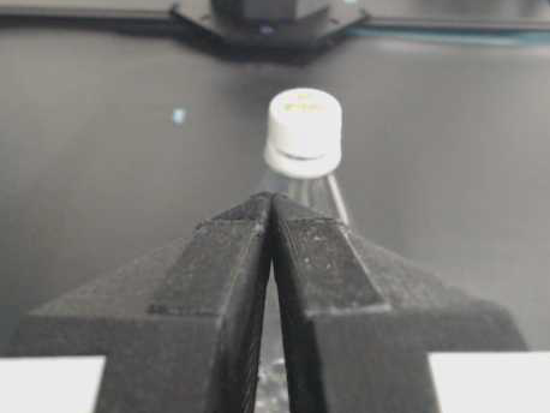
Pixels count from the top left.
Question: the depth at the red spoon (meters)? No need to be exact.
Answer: I don't see a red spoon.

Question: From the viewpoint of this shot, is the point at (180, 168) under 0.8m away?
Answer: Yes.

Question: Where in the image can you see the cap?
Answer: (303, 125)

